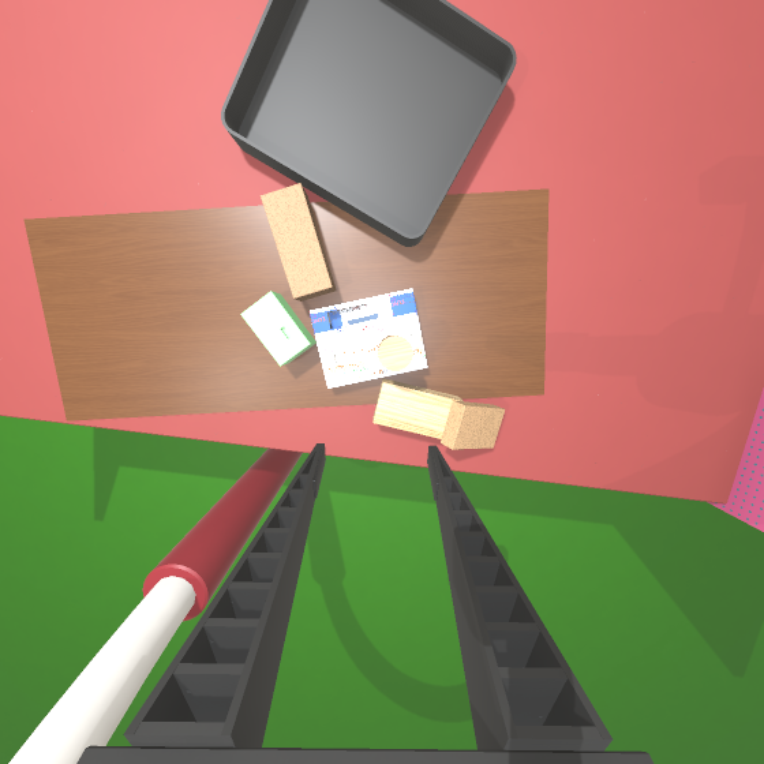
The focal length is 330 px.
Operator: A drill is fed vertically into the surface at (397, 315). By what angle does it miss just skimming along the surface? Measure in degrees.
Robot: 90°
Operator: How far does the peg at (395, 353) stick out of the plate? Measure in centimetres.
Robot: 6.4 cm
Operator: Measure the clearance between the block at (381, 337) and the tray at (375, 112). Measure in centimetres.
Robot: 5.1 cm
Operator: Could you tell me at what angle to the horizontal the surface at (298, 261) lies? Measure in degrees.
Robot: 0°
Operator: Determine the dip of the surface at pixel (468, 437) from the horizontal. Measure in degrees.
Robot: 36°
